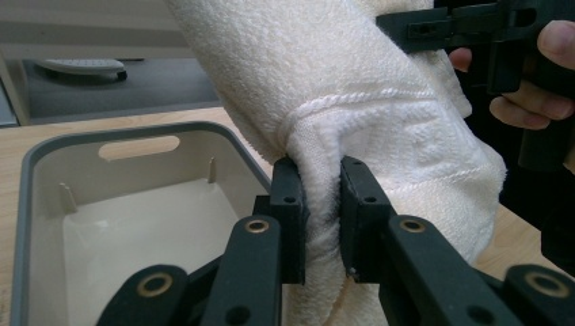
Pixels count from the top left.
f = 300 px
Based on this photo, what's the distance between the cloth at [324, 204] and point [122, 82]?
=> Close to 1931 mm.
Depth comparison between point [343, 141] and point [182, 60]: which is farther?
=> point [182, 60]
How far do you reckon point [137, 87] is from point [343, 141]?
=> Close to 1848 mm.
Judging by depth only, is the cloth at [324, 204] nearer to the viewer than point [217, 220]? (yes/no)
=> yes
